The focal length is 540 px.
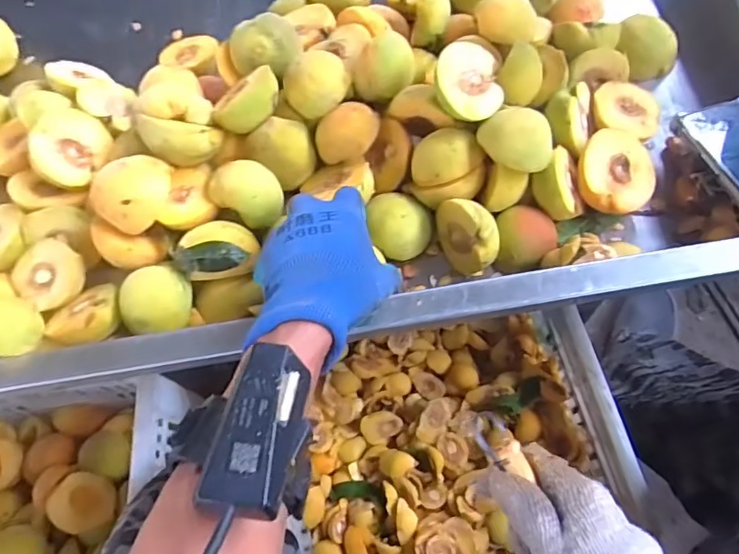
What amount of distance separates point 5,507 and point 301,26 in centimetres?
65.7

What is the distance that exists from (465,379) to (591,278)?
295mm

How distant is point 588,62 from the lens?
19.00 inches

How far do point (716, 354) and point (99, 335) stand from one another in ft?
2.849

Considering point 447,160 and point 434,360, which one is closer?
point 447,160

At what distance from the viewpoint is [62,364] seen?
412 mm

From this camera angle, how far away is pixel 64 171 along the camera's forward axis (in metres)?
0.493

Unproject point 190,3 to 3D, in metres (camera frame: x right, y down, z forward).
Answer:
(-0.201, -0.311, 0.642)

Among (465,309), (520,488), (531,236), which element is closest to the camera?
(520,488)

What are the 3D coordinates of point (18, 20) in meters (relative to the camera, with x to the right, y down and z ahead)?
(-0.401, -0.294, 0.662)

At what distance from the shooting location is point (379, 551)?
0.561m

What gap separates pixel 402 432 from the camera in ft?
2.060

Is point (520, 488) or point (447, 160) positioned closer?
point (520, 488)

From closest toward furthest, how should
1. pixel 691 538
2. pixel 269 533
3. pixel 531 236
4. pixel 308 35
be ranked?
1. pixel 269 533
2. pixel 531 236
3. pixel 308 35
4. pixel 691 538

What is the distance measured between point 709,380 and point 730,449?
0.195m

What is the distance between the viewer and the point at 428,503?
0.580 m

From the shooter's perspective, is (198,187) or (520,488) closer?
(520,488)

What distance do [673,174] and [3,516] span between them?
833 millimetres

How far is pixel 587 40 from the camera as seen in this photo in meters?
0.483

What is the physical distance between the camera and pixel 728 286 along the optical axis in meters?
0.847

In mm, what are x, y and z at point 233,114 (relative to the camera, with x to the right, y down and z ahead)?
(-112, -135, 465)

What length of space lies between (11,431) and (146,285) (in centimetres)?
51.7

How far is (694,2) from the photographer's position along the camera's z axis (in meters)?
0.527
